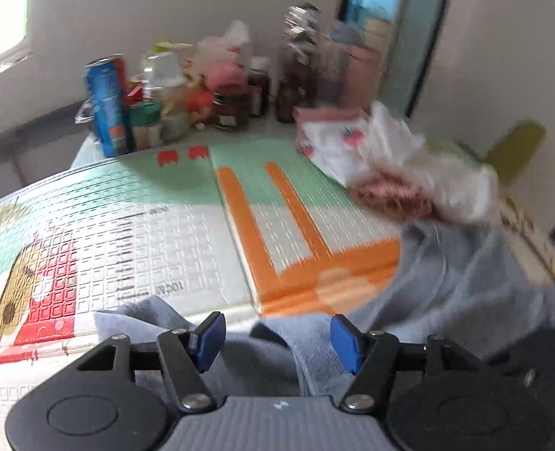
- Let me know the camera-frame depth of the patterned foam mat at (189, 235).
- Roughly 11.8 inches.
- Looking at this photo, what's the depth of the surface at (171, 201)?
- Roughly 13.1 inches.
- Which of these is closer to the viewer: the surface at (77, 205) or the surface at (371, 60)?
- The surface at (77, 205).
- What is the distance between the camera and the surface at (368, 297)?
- Roughly 10.3 inches.
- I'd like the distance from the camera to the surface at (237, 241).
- Roughly 11.8 inches.
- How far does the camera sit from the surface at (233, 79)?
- Roughly 19.5 inches.
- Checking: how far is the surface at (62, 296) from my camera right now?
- Roughly 8.8 inches.
